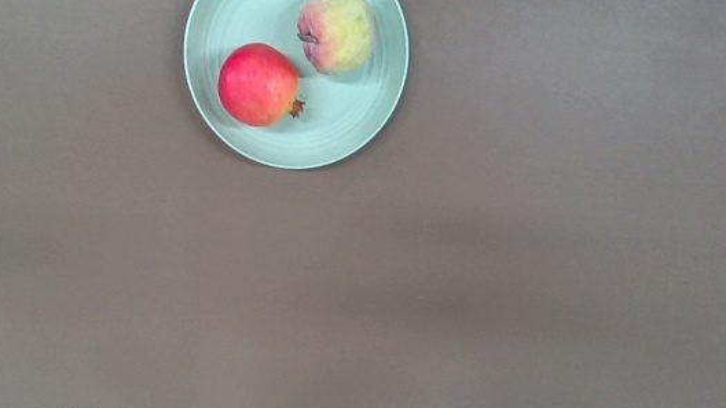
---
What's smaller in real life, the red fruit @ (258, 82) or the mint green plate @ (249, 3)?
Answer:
red fruit
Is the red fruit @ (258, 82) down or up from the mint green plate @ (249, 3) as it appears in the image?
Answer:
down
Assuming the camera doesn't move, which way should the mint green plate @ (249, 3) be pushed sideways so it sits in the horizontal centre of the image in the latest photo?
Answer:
right
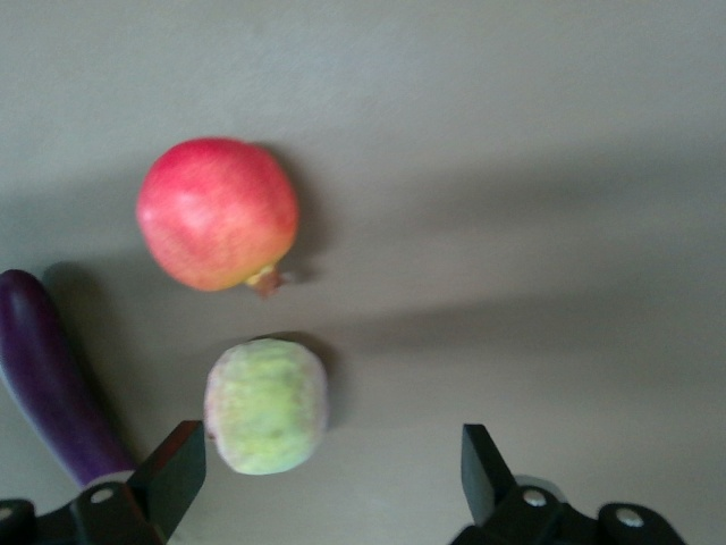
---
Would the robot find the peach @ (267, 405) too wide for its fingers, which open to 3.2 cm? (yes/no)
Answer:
yes
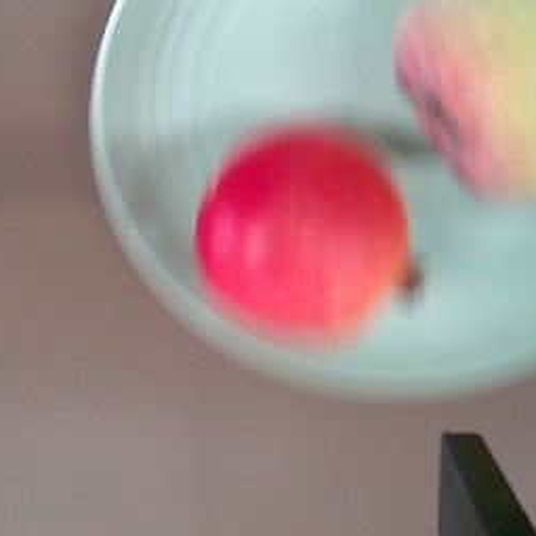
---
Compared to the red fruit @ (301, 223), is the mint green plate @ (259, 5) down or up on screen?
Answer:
up
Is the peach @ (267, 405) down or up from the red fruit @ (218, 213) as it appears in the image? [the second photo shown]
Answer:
down
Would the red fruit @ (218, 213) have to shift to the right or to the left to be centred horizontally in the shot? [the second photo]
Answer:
right
